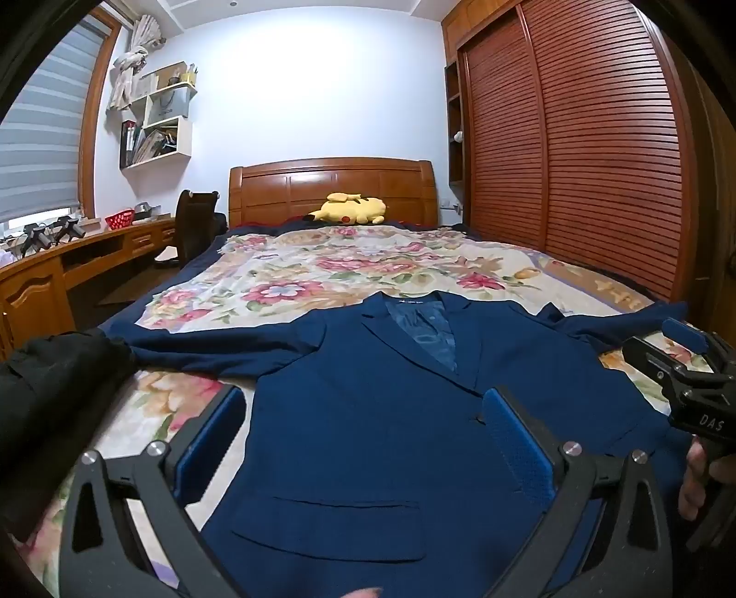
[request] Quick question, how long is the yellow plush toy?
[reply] 40.0 cm
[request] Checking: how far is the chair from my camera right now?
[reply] 117.1 cm
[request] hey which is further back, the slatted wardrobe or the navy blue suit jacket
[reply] The slatted wardrobe
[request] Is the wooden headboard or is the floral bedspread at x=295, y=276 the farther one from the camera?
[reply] The wooden headboard
